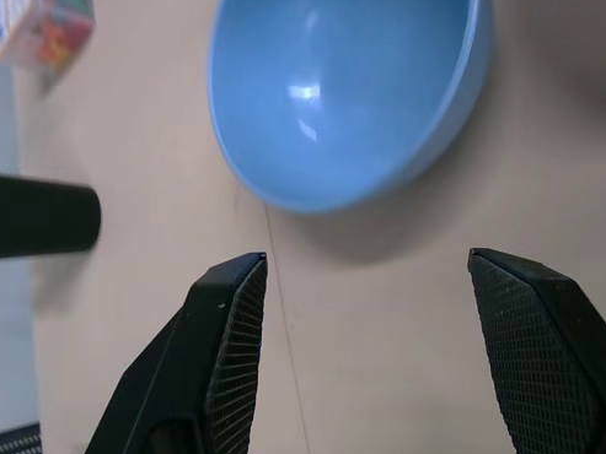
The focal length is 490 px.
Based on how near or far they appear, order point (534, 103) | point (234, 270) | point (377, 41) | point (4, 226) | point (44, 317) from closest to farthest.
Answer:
point (234, 270)
point (534, 103)
point (377, 41)
point (4, 226)
point (44, 317)

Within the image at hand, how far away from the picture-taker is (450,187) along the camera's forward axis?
21.1 centimetres

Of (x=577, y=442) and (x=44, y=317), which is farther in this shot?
(x=44, y=317)

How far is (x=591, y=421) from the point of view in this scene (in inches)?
2.30

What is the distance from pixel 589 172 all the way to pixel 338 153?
0.112 meters

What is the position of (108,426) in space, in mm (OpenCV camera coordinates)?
(-24, 25, 61)

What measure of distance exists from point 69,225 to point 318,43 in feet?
1.014

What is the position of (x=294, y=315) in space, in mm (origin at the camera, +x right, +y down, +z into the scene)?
(-5, 52, 283)

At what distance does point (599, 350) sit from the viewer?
0.063 metres

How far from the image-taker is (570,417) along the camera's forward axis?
0.206 feet

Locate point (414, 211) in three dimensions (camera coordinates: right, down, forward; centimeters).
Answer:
(5.2, -0.7, 22.5)

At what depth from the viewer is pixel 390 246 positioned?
235 millimetres

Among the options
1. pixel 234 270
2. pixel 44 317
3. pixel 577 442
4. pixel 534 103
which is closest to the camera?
pixel 577 442

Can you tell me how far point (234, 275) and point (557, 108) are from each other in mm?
153

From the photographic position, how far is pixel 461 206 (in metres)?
0.207

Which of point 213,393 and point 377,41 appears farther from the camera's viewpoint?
point 377,41

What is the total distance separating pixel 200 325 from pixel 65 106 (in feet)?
1.788

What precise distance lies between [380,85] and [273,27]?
0.071m

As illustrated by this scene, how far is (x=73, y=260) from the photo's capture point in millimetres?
528

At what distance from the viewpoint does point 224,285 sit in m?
0.079

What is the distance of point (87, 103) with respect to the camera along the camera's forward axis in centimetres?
49.6

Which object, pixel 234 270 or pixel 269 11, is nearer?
pixel 234 270

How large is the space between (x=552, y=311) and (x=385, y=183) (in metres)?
0.115
